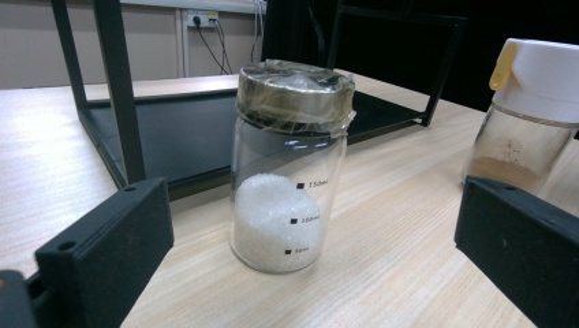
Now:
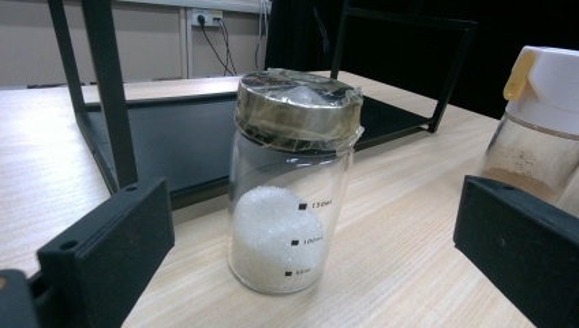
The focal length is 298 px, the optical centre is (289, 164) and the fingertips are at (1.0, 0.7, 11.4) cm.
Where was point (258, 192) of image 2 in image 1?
[258, 178]
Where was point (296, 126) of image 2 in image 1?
[294, 109]
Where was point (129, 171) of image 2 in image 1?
[136, 162]
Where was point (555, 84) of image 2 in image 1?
[536, 73]
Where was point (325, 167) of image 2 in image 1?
[321, 149]
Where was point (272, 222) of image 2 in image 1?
[272, 205]
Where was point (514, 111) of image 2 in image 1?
[500, 100]
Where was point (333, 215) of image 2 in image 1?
[329, 199]
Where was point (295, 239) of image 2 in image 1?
[294, 218]
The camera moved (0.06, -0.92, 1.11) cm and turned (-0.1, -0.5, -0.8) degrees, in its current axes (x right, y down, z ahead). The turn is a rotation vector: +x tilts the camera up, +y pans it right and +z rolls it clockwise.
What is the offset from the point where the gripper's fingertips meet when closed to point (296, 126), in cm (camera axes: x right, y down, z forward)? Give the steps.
In image 1: (294, 109)
Lens distortion: small
With the camera's turn undone = (294, 109) rotated by (0.1, 0.5, 0.8) degrees = (297, 109)
Disparity in y = 109 − 126 = -17 px
Pixels from centre = 109 − 164 = -55 px
Depth = (focal length × move down − pixels from centre × move ahead) / disparity = (298 × (-0.92) − (-55) × 1.11) / (-17) = (-274.16 − (-61.05)) / (-17) = -213.11 / (-17) = 12.5 cm
Right of the camera = (x − centre x) × depth / focal length = (296 − 289) × 12.5 / 298 = 0.3 cm
Down from the camera = (y − centre y) × depth / focal length = (126 − 164) × 12.5 / 298 = -1.6 cm
Offset = (right, down, depth) − fingertips = (0.3, -1.6, 12.5) − (1.0, 0.7, 11.4) = (-0.7, -2.3, 1.1) cm
Would closing now pinch that exact spot? no
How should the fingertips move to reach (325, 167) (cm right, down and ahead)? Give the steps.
In image 1: (321, 149)
Lens distortion: small
With the camera's turn undone = (321, 149) rotated by (0.1, 0.5, 0.8) degrees = (324, 149)
Disparity in y = 149 − 167 = -18 px
Pixels from centre = 149 − 164 = -15 px
Depth = (focal length × move down − pixels from centre × move ahead) / disparity = (298 × (-0.92) − (-15) × 1.11) / (-18) = (-274.16 − (-16.65)) / (-18) = -257.51 / (-18) = 14.3 cm
Right of the camera = (x − centre x) × depth / focal length = (325 − 289) × 14.3 / 298 = 1.7 cm
Down from the camera = (y − centre y) × depth / focal length = (167 − 164) × 14.3 / 298 = 0.1 cm
Offset = (right, down, depth) − fingertips = (1.7, 0.1, 14.3) − (1.0, 0.7, 11.4) = (0.7, -0.6, 2.9) cm
Would closing now pinch that exact spot? no
